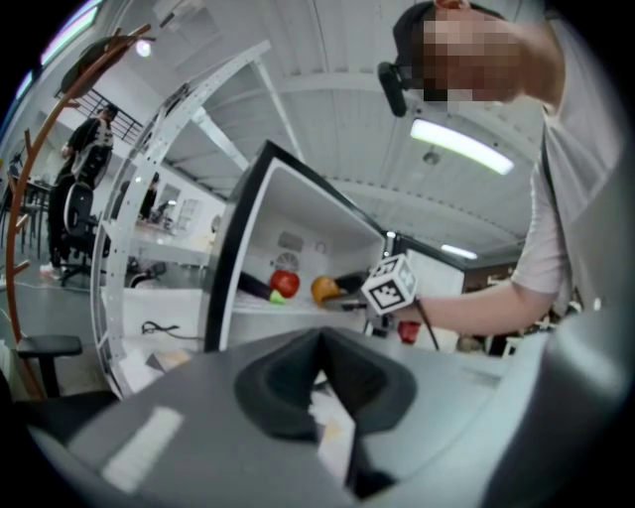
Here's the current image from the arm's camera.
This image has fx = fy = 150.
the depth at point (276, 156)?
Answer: The depth is 0.194 m.
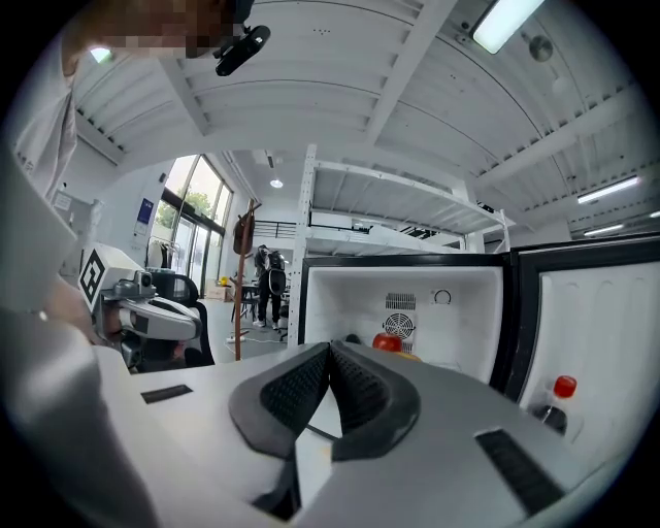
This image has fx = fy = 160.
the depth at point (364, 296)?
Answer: The depth is 0.495 m.
